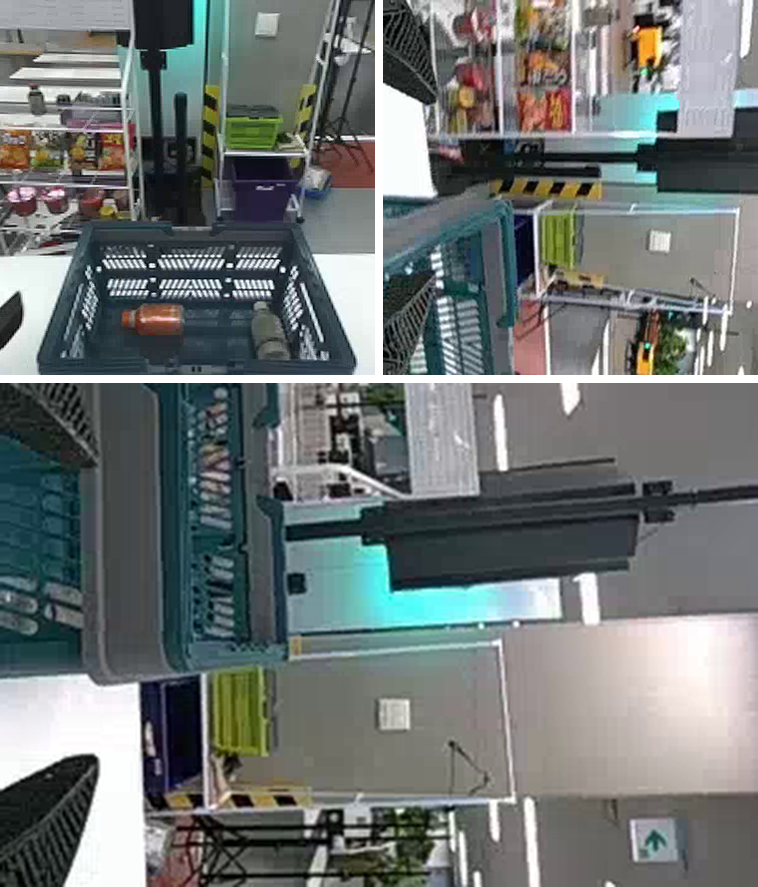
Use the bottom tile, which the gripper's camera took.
Report the depth value at the dark teal basket near (123,585). A rough figure will do.
Answer: I'd estimate 30 centimetres.
For the white-framed rack near (503,725) and the green-and-white sign near (655,840), which is farther from the camera?
Answer: The green-and-white sign is farther.
Teleop here, how wide is the green-and-white sign near (655,840) so I can set the jaws? A rough figure will do.
Answer: Maybe 26 centimetres.
Give me the direct distance from the green-and-white sign near (655,840) to the dark teal basket near (123,585). A rough figure will do.
Answer: I'd say 351 centimetres.
How far apart, point to point, are the white-framed rack near (503,725) and the lime-green crate near (242,713)? A rough figure will do.
Answer: 103 centimetres
Depth reading at the lime-green crate near (242,713)? A rough figure will do.
Answer: 204 centimetres.
